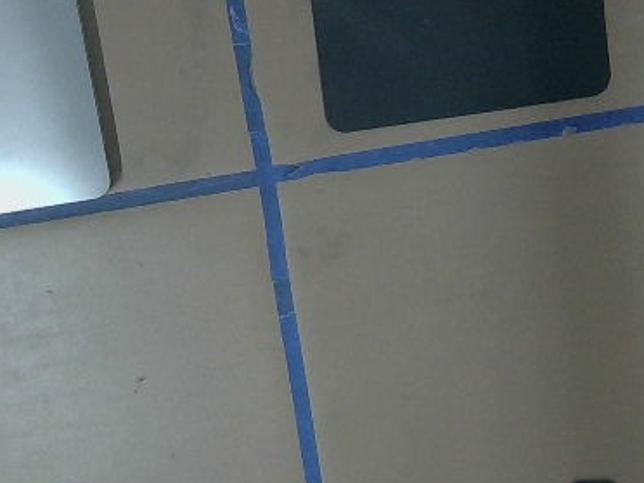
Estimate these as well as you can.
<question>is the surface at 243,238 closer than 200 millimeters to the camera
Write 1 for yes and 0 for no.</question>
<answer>0</answer>
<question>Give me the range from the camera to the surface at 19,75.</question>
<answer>43.8 centimeters.</answer>
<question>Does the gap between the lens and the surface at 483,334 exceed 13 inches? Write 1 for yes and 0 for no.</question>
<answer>1</answer>
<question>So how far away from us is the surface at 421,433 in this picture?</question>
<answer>50.3 centimeters.</answer>
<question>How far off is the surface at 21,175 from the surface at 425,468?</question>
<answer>29.9 centimeters.</answer>
